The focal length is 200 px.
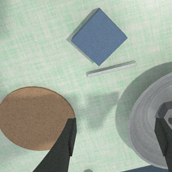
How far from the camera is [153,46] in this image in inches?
8.98

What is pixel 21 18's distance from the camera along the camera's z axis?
8.62 inches

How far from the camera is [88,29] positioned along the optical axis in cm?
20.2

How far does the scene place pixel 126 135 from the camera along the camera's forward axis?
284 millimetres

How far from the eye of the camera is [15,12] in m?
0.22

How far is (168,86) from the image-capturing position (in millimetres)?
243

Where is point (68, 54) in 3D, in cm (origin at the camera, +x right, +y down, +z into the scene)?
(-2.0, -3.6, 23.5)

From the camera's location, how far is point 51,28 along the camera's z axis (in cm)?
22.2

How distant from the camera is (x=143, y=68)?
240 millimetres

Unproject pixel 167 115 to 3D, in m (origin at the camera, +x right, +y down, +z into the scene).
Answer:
(0.100, 0.036, 0.243)

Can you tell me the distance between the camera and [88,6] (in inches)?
8.32

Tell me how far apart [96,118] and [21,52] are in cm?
12.4

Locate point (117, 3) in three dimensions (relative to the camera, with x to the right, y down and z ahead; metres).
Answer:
(0.033, -0.085, 0.210)

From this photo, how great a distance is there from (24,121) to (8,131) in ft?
0.09
